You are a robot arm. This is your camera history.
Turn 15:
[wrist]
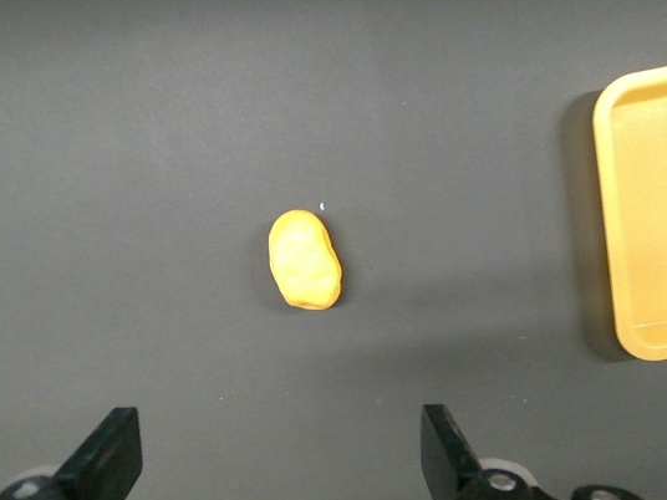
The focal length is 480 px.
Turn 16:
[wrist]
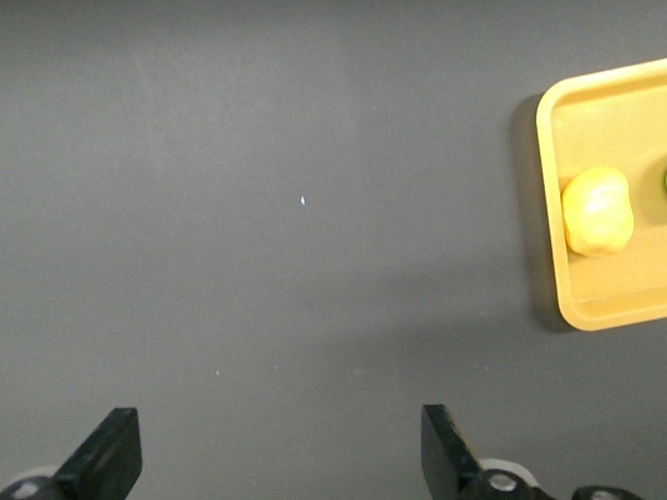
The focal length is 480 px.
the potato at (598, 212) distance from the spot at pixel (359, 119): 0.255 metres
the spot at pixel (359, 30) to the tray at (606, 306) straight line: 0.399 metres
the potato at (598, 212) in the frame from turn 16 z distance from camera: 0.485 metres
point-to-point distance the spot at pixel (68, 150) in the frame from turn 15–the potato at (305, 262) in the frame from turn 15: 0.254 metres
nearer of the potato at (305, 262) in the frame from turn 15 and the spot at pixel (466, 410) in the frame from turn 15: The potato at (305, 262) in the frame from turn 15
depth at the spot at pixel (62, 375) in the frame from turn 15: 0.474 metres
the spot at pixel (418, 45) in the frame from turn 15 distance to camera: 0.449 metres
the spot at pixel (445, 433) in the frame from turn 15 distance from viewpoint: 0.130 metres
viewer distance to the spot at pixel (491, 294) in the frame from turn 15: 0.476 metres
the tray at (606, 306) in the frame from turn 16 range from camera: 0.538 metres
